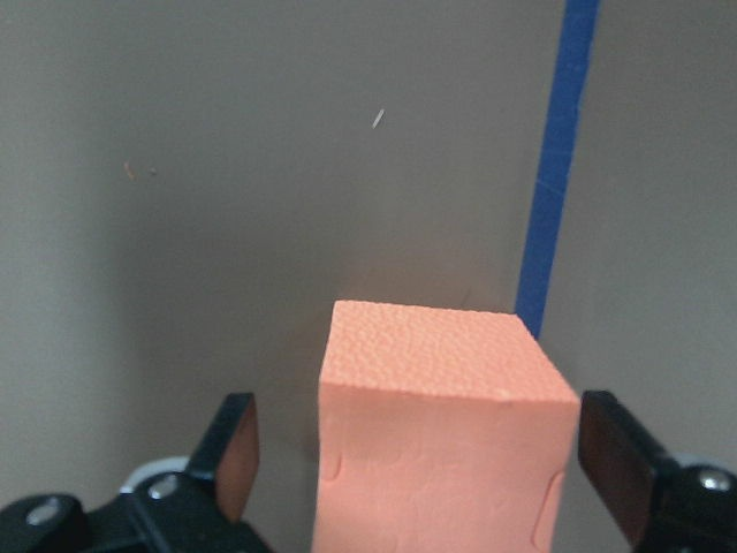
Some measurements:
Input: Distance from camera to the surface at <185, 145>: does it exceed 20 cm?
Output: nope
